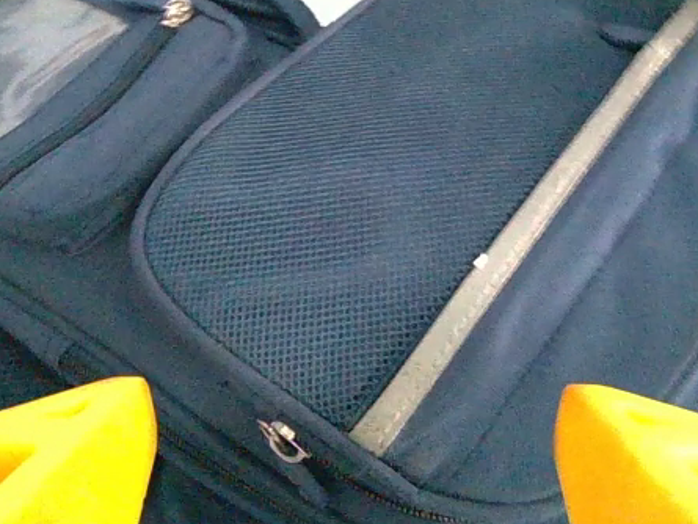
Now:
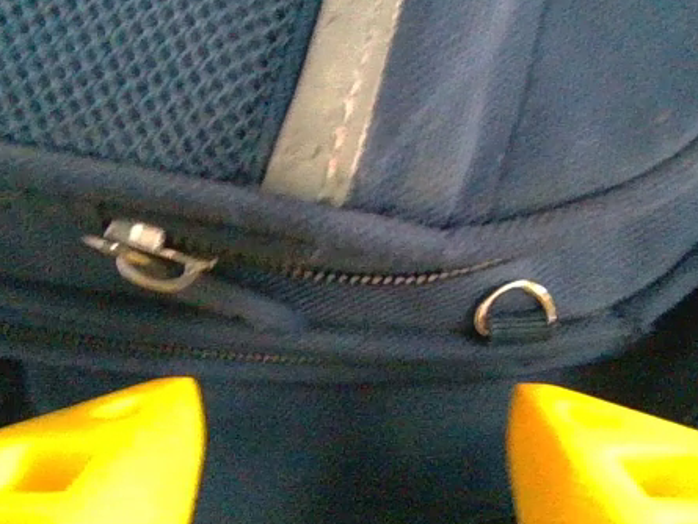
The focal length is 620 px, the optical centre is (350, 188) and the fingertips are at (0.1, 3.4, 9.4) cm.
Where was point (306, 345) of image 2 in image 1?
[321, 520]
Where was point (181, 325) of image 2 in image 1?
[262, 476]
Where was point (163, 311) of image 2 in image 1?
[261, 467]
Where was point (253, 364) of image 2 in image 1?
[284, 518]
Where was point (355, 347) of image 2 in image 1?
out of view
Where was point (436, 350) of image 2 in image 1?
out of view
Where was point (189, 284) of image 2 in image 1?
[294, 462]
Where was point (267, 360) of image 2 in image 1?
[292, 518]
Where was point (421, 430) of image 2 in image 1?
out of view
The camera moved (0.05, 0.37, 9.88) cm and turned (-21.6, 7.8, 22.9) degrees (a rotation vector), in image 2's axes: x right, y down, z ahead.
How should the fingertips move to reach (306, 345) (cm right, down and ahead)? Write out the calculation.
In image 1: (321, 520)
Lens distortion: too large to triangulate
Estimated depth ≈ 9.0 cm
Right of the camera = (x - centre x) * depth / focal length = (306 - 350) * 9.0 / 620 = -0.6 cm
Down from the camera = (y - centre y) * depth / focal length = (345 - 188) * 9.0 / 620 = 2.3 cm
Offset = (right, down, depth) - fingertips = (-0.6, 2.3, 9.0) - (0.1, 3.4, 9.4) = (-0.7, -1.1, -0.4) cm
Between the fingers? maybe
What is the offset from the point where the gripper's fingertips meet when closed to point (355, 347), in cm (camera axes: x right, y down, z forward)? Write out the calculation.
In image 1: out of view, so can't triangulate
Estimated depth ≈ 8.9 cm
Right of the camera = (x - centre x) * depth / focal length = (355 - 350) * 8.9 / 620 = 0.1 cm
Down from the camera = (y - centre y) * depth / focal length = (347 - 188) * 8.9 / 620 = 2.3 cm
Offset = (right, down, depth) - fingertips = (0.1, 2.3, 8.9) - (0.1, 3.4, 9.4) = (0.0, -1.1, -0.5) cm
Between the fingers? maybe
